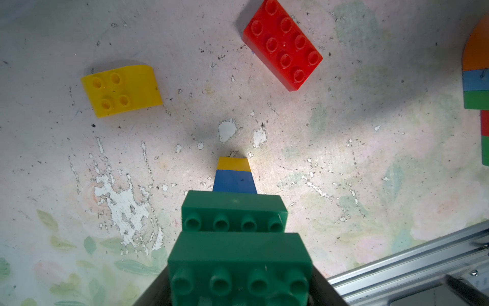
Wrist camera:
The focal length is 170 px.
<question>From end to end, how long is the rounded yellow brick? (in centimeters) Roughly is fine.</question>
<answer>6</answer>
<question>What is the depth value of the rounded yellow brick? (in centimeters) Roughly is fine.</question>
<answer>15</answer>
